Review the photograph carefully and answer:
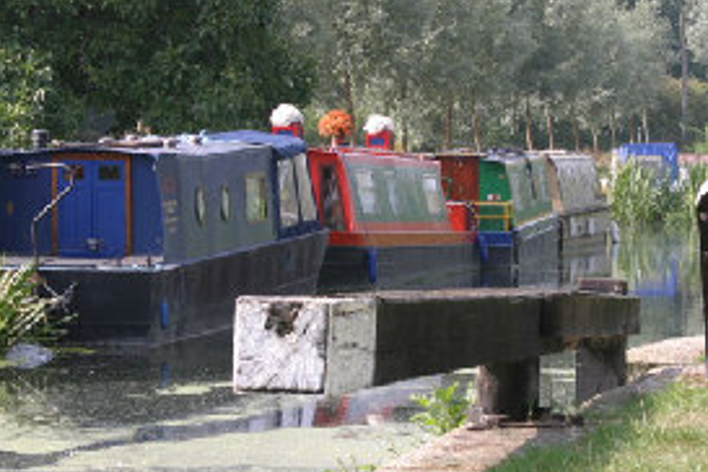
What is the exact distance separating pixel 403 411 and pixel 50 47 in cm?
1732

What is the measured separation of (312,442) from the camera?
11198 millimetres

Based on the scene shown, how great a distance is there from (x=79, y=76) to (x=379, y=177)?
269 inches

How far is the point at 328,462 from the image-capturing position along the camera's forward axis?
33.6 feet

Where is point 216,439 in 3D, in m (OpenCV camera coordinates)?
(-0.92, 1.36, 11.44)

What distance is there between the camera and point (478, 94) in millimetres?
51583

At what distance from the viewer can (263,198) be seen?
2065 cm

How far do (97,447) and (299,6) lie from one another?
30.8 meters

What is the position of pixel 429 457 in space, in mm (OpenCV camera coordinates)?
(330, 974, 7472)

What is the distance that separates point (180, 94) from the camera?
95.9 ft

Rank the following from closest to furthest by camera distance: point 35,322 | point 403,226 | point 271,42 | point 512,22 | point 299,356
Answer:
point 299,356 < point 35,322 < point 403,226 < point 271,42 < point 512,22

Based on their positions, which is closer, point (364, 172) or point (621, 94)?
point (364, 172)

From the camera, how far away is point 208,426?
12137 millimetres

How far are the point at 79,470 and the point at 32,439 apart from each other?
139cm

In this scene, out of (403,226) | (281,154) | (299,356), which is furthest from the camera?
(403,226)

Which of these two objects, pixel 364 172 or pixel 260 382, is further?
pixel 364 172

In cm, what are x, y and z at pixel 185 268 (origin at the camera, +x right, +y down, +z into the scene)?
(-174, 34, 1781)

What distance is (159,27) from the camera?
29569 mm

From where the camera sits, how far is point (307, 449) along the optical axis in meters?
10.8

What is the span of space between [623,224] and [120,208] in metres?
28.8

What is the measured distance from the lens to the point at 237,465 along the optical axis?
10.3 meters

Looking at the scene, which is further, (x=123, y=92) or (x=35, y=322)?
(x=123, y=92)

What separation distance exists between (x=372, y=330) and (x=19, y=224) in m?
12.6
